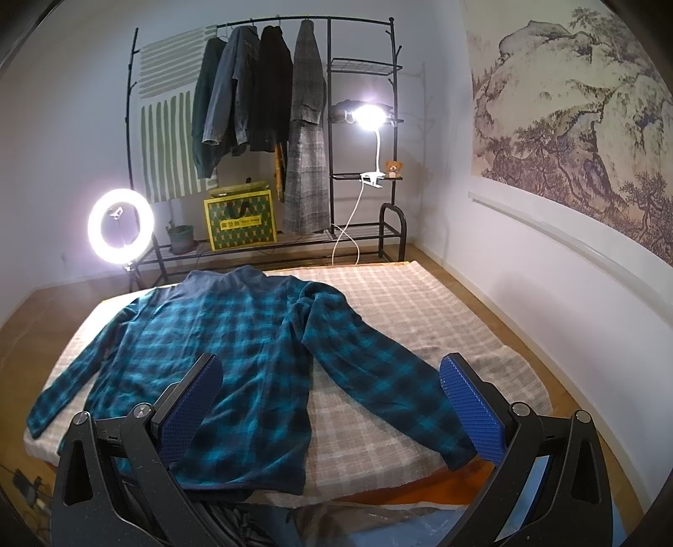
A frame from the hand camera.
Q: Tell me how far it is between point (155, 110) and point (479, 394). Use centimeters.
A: 156.6 cm
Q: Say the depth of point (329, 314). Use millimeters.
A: Estimated at 576 mm.
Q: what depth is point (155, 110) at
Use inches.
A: Somewhere near 35.1 in.
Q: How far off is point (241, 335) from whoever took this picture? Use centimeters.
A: It's about 53.1 cm away.
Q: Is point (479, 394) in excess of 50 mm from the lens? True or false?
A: true
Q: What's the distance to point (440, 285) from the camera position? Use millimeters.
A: Point (440, 285) sits about 757 mm away.
